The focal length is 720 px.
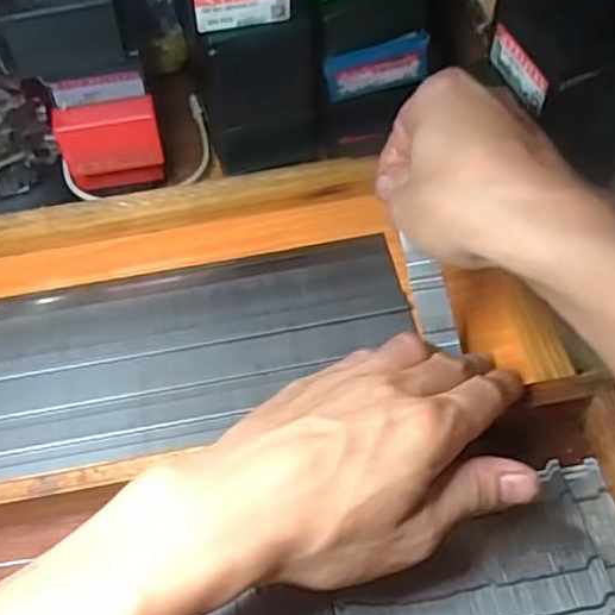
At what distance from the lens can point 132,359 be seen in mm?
433

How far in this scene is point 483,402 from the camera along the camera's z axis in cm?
29.9

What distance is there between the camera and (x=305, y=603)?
1.044ft

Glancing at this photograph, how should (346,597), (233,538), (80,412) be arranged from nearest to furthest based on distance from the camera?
(233,538) → (346,597) → (80,412)

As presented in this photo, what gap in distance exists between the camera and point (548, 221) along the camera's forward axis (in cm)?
27.2

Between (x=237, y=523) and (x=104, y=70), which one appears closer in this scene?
(x=237, y=523)

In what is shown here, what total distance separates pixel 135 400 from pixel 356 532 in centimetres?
20.2

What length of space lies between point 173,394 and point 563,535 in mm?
222

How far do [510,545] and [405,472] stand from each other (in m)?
0.107

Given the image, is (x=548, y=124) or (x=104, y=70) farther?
(x=104, y=70)

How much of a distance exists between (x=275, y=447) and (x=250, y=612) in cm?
10.3

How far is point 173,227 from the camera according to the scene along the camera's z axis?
491 mm

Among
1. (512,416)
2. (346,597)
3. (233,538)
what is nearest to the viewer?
(233,538)

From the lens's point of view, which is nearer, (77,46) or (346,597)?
(346,597)

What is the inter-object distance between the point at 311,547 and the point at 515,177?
160mm

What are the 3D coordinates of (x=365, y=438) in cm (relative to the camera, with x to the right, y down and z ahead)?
(2.2, 4.9, 26.9)

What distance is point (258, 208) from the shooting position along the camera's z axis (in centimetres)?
48.9

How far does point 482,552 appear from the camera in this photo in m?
0.334

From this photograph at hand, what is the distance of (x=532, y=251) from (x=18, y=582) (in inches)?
8.53

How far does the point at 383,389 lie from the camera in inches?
11.52

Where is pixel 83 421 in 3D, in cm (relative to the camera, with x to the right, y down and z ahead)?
(-13.1, 6.7, 41.4)

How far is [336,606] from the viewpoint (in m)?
0.317

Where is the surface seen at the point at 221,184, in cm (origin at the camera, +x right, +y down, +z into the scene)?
(-5.6, -7.9, 47.7)
